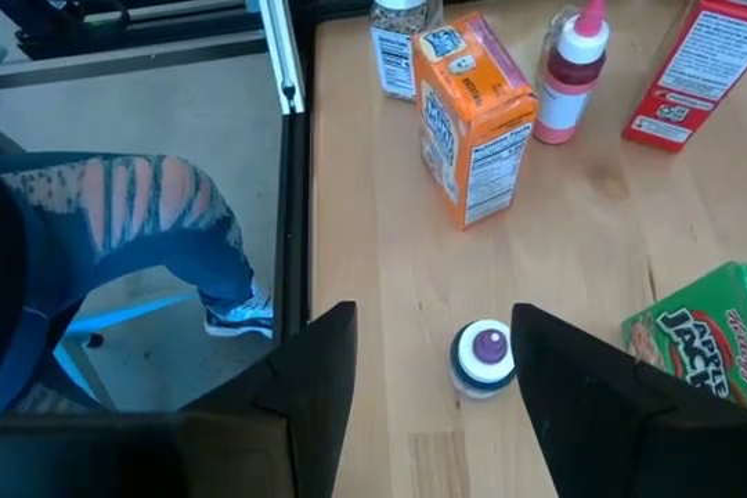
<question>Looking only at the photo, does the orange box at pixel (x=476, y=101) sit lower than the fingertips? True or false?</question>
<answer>False</answer>
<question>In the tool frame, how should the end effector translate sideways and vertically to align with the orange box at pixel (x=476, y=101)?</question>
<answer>Right: 2.9 centimetres and up: 4.5 centimetres</answer>
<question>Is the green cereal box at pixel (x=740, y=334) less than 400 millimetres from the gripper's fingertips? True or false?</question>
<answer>True</answer>
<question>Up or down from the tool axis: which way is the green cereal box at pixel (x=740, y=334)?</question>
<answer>Down</answer>
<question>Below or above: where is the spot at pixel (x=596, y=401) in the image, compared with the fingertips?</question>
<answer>Below</answer>
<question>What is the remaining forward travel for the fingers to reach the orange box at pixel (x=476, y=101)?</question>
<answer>13.7 centimetres</answer>
